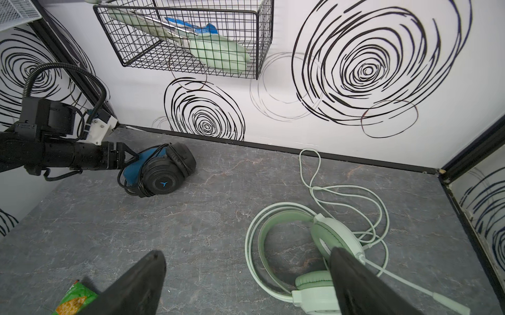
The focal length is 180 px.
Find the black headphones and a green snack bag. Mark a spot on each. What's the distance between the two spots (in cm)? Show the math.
Black headphones: pixel (165, 163), depth: about 46.5 cm
Green snack bag: pixel (79, 295), depth: about 34.7 cm
Difference across the image: about 26.8 cm
Depth difference = 46.5 - 34.7 = 11.8 cm
Distance = sqrt(difference across the image^2 + depth difference^2) = sqrt(26.8^2 + 11.8^2) = 29.3 cm
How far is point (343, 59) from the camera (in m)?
0.40
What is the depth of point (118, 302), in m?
0.06
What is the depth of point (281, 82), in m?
0.48
